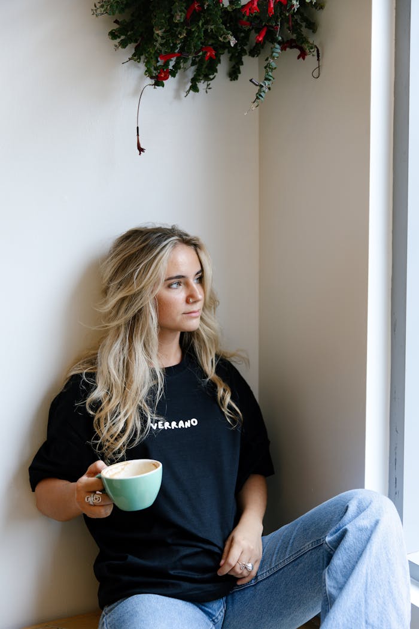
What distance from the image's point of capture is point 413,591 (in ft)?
4.40

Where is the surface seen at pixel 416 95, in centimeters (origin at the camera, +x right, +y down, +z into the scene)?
(47, -50, 133)

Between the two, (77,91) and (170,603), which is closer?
(170,603)

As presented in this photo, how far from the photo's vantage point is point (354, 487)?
1.44 metres

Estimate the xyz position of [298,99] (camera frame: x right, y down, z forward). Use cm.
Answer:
(24, -59, 160)

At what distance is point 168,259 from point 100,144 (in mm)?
371

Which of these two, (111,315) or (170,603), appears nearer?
(170,603)

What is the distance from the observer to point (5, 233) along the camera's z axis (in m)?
1.45

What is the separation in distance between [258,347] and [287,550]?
2.12 ft

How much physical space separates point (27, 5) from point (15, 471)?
1.16 meters

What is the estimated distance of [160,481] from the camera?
1.13 metres

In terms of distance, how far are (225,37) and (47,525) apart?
1322 mm

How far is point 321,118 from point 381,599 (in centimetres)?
112

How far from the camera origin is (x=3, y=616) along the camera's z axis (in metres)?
1.50

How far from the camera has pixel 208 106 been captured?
168 cm

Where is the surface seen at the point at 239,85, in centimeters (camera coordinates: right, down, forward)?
(9, -67, 172)

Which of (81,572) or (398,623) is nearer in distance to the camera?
(398,623)

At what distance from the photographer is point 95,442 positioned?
4.59 ft

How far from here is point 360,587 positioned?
43.6 inches

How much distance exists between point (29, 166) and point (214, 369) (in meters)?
0.70

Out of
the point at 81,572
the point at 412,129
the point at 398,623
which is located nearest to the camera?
the point at 398,623

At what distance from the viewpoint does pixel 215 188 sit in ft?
5.64

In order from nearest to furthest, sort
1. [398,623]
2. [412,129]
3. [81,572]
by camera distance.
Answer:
[398,623] < [412,129] < [81,572]
